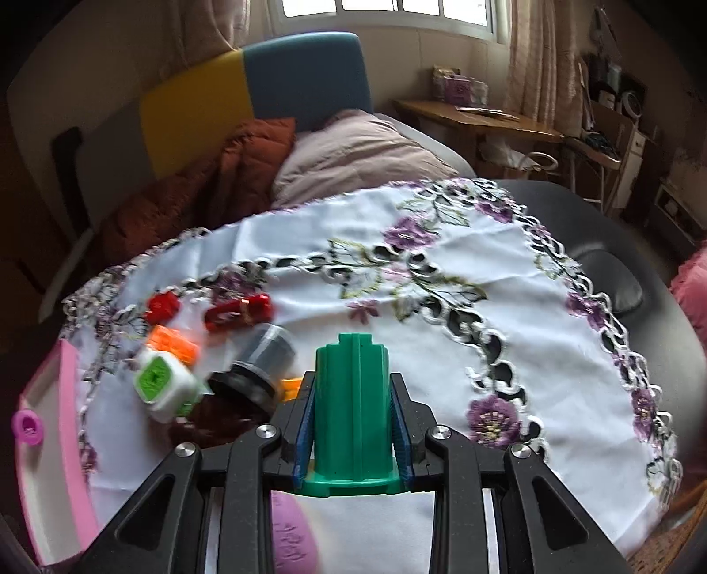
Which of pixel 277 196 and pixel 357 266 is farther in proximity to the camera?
pixel 277 196

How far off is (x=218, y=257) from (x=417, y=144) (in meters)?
0.453

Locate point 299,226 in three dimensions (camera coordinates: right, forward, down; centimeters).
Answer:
(-6.9, 34.1, -10.8)

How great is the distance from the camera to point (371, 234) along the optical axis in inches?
12.37

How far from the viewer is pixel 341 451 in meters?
0.083

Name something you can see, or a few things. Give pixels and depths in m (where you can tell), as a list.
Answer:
- green-and-white cube (161, 384): 0.168 m
- grey-and-black cylinder (261, 367): 0.175 m
- orange block (175, 347): 0.214 m
- cup (29, 426)

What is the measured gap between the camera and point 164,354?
7.35 inches

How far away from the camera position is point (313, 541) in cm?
11.8

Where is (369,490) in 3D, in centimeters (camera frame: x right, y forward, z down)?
(0.6, 7.4, 5.9)

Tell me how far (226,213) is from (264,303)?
0.389m

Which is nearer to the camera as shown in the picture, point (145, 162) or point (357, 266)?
point (357, 266)

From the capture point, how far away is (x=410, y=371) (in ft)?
0.675

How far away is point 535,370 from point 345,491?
0.633 feet

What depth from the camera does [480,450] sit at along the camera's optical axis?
73 mm

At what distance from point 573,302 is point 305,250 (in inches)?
12.28

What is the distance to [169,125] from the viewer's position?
56.0cm

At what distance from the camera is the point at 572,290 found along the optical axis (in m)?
0.234

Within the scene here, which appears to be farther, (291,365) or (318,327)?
(318,327)
